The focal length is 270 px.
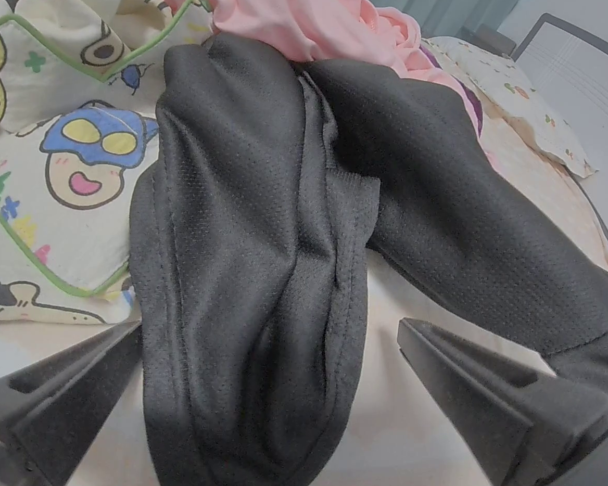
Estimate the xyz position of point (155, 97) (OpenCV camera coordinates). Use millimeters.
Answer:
(-66, -63, 98)

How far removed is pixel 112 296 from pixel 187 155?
0.053 m

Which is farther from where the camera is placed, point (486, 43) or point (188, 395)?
point (486, 43)

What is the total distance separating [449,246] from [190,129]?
0.104 metres

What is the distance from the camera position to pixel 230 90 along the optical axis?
0.088m

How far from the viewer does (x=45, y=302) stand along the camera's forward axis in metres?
0.062

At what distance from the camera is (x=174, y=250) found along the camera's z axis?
3.12 inches

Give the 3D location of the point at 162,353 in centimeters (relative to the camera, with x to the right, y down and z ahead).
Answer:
(-4.1, 3.4, 7.3)

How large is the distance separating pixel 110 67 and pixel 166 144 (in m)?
0.041

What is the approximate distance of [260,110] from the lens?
87 millimetres

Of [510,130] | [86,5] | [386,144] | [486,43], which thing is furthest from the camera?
[486,43]

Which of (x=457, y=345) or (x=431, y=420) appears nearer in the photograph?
(x=457, y=345)

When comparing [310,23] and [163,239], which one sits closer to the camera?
[163,239]

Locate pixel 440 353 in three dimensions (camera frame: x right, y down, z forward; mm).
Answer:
(41, 34, 76)

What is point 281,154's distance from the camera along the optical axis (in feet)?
0.277

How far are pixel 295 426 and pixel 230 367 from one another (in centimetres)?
2.7

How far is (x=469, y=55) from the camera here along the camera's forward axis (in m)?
0.684

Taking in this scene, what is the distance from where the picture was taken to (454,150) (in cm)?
8.9

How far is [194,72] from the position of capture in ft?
0.270

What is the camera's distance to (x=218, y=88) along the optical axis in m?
0.085

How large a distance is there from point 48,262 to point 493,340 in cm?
21.3

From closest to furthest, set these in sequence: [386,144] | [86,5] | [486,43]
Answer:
[86,5] < [386,144] < [486,43]

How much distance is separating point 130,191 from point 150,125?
0.033 metres
